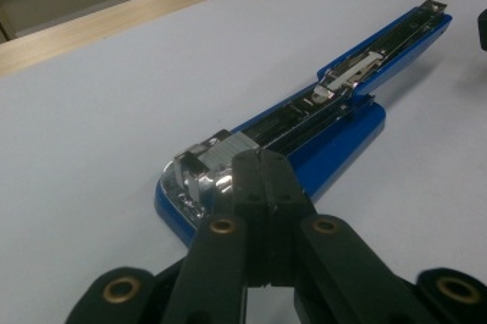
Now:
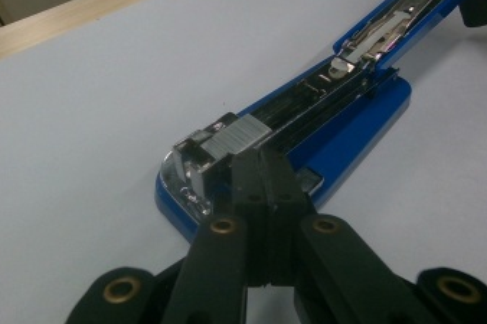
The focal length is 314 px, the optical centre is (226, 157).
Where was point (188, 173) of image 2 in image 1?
[185, 181]
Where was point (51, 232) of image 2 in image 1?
[58, 232]
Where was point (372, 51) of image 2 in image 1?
[350, 80]
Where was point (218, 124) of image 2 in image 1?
[213, 139]
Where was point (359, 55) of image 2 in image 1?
[339, 83]
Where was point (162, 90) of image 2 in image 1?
[162, 106]
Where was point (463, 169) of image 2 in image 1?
[428, 186]
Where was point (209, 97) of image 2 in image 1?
[205, 114]
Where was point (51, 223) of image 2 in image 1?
[59, 225]
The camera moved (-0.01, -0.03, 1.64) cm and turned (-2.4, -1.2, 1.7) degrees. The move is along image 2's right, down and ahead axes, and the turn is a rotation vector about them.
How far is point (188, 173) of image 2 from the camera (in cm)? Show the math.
Match in image 1: (185, 181)
Lens distortion: small
Without the rotation = (185, 181) rotated by (2.4, 1.2, -1.7) degrees = (192, 169)
Disparity in x = 192 − 188 = 4 px, too small to triangulate
Depth by eye ≈ 8.9 cm
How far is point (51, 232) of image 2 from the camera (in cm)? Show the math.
Match in image 1: (58, 232)
Lens distortion: small
Without the rotation = (58, 232) rotated by (2.4, 1.2, -1.7) degrees = (70, 222)
Disparity in x = 70 − 51 = 19 px
Pixels from centre = 70 − 226 = -156 px
Depth = (focal length × move right − pixels from centre × move ahead) ÷ disparity = (314 × (-0.01) − (-156) × 1.64) ÷ 19 = (-3.14 − (-255.84)) ÷ 19 = 252.7 ÷ 19 = 13.3 cm
